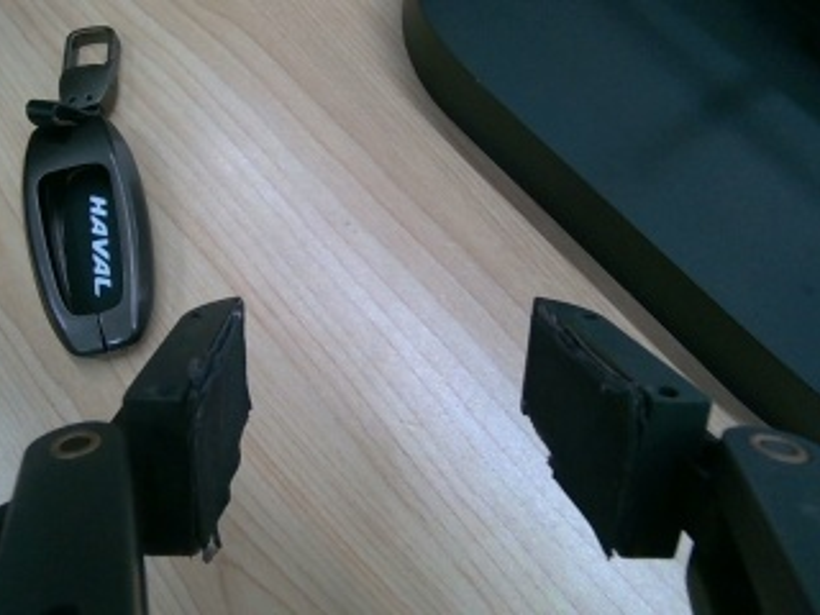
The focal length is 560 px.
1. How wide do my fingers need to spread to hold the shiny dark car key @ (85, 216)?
0.038 metres
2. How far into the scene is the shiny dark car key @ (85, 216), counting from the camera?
0.195 metres
